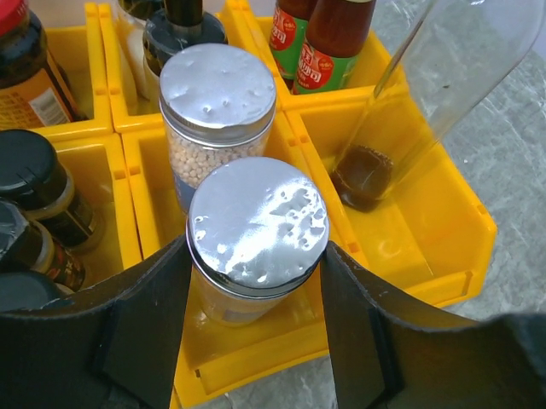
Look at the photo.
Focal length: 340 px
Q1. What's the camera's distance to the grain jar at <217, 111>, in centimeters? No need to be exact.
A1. about 15 centimeters

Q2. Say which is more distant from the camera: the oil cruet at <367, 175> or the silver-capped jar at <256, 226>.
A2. the oil cruet

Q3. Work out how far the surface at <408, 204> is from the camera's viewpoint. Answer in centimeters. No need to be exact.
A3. about 31 centimeters

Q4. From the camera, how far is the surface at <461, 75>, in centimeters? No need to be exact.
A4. about 18 centimeters

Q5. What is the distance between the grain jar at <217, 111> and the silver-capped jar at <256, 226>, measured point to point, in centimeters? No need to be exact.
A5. about 6 centimeters

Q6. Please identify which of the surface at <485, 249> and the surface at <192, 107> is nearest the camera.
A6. the surface at <192, 107>

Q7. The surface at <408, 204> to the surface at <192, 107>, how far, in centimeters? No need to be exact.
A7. about 23 centimeters

